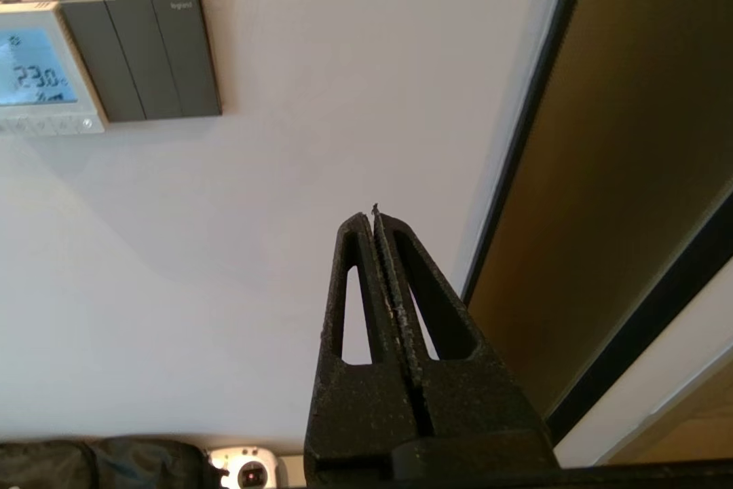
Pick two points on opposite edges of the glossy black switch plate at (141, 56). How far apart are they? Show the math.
Physical size ≈ 9.4 cm
Edges: (83, 61), (209, 52)
Size in pixels = √((209 − 83)² + (61 − 52)²) = 126 px
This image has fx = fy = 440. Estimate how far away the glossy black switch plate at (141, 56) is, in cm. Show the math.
Distance = focal length × physical size / size in pixels = 440 × 9.4 / 126 = 32.8 cm
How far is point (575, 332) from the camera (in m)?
0.670
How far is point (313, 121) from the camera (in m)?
0.385
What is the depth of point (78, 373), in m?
0.652
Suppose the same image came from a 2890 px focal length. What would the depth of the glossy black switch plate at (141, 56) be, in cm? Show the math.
Distance = focal length × physical size / size in pixels = 2890 × 9.4 / 126 = 215.6 cm
